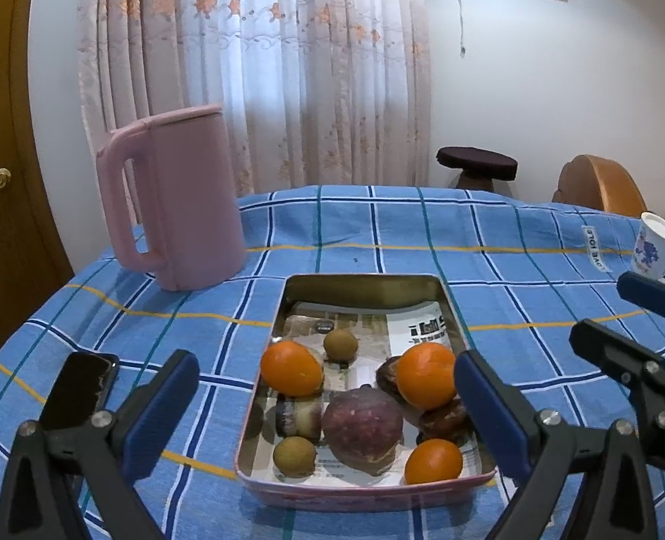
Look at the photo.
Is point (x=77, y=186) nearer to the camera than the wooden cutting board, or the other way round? not found
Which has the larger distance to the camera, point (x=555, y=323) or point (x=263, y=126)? point (x=263, y=126)
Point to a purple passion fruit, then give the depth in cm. (x=363, y=427), 16cm
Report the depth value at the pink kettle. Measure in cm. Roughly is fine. 30cm
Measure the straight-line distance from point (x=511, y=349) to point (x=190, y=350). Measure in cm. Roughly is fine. 31cm
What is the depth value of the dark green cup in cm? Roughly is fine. not in the image
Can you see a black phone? yes
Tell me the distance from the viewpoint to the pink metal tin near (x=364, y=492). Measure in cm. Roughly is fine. 13cm
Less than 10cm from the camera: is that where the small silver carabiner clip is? not in view
